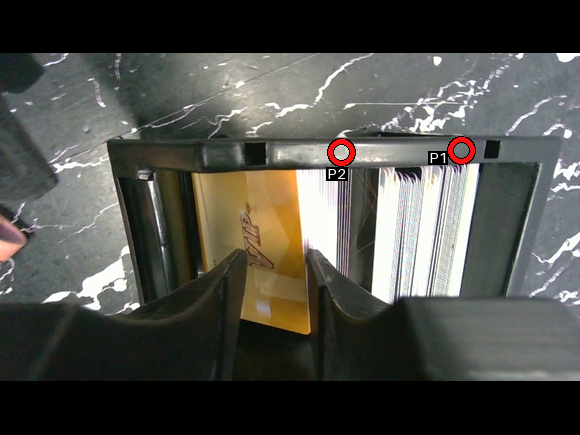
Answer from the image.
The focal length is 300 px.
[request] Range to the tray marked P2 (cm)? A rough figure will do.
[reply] 9
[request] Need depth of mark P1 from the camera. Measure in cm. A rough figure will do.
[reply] 10
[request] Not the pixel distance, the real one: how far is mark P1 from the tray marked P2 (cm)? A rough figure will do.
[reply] 4
